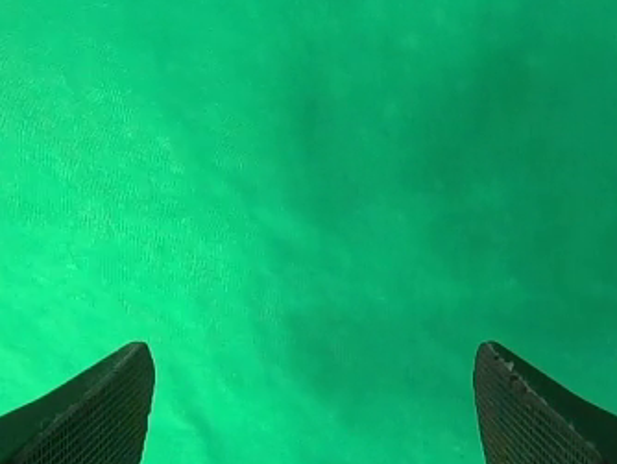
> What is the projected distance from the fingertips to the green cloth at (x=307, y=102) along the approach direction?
5.2 cm
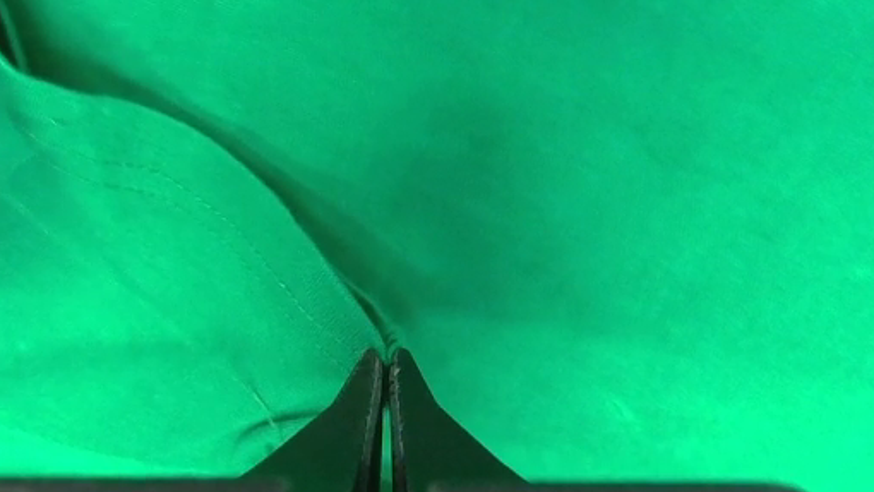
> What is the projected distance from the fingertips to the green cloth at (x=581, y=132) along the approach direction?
3.3 cm
